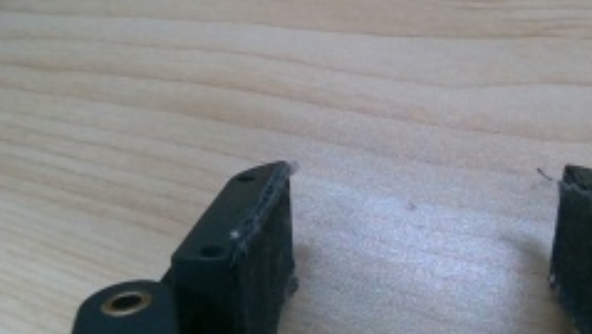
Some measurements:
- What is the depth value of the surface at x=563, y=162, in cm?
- About 11.6 cm.
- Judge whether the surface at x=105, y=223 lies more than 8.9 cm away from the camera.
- Yep.
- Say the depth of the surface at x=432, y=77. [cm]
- About 13.2 cm.
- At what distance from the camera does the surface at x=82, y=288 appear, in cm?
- About 11.4 cm.
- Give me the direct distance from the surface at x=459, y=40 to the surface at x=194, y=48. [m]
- About 0.069 m.
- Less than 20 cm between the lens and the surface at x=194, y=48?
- Yep.
